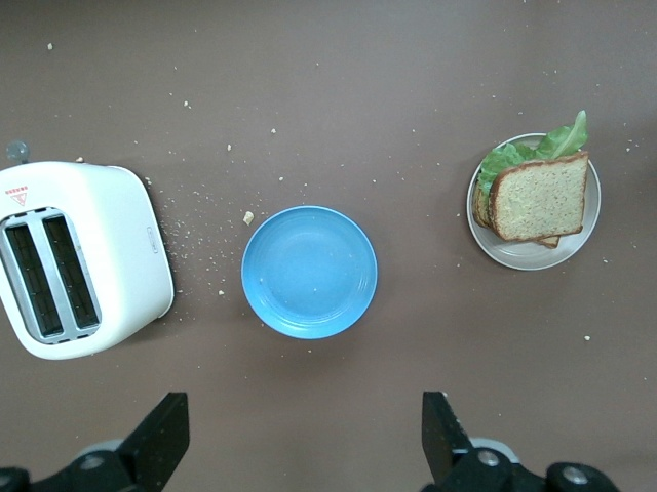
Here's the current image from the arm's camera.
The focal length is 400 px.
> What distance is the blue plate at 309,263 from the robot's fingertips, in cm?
43.5 centimeters from the fingertips.
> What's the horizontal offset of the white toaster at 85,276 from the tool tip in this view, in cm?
It comes to 25.9 centimeters to the left.
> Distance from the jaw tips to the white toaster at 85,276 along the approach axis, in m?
0.269 meters from the fingertips.
